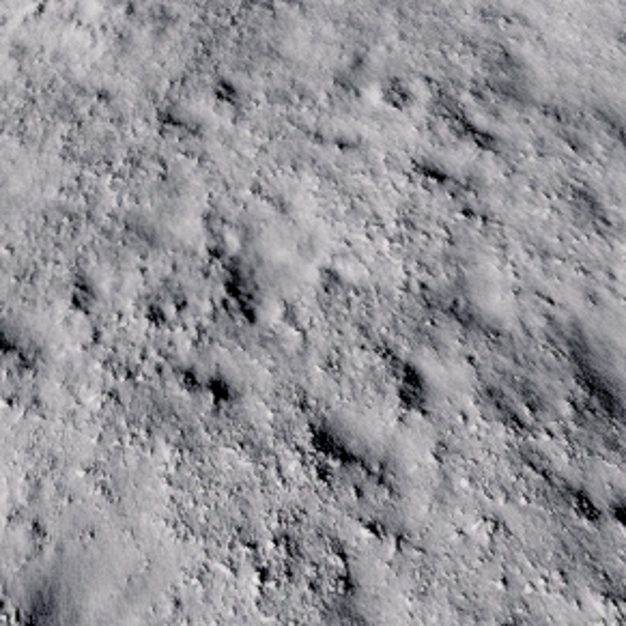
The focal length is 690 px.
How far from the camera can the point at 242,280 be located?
8538 millimetres

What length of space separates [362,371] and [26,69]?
8073 millimetres

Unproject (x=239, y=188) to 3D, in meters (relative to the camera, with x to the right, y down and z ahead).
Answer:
(-1.02, -1.77, 9.43)

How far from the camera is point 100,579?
665cm

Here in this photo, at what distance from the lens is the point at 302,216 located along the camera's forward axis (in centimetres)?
906

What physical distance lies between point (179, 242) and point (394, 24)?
18.6ft

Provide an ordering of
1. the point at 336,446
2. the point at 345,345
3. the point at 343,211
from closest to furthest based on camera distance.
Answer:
the point at 336,446 → the point at 345,345 → the point at 343,211

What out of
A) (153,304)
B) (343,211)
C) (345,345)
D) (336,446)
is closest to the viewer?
(336,446)

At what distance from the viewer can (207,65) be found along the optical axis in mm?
10993

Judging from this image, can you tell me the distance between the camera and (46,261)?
8.93m

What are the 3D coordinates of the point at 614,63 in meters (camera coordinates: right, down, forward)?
(4.80, -3.99, 10.43)

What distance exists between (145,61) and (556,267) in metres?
7.44

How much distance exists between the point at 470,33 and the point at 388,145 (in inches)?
124

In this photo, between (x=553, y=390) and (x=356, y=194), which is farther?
(x=356, y=194)

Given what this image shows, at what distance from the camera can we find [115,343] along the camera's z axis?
26.7 ft

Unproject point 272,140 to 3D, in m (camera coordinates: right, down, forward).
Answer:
(-0.61, -2.58, 9.90)

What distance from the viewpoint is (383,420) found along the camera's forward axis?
734 cm

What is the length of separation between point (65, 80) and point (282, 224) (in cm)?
504

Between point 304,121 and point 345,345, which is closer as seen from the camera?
point 345,345

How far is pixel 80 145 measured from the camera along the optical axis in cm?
1014

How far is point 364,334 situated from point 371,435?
47.9 inches

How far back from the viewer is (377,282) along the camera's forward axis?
27.5ft
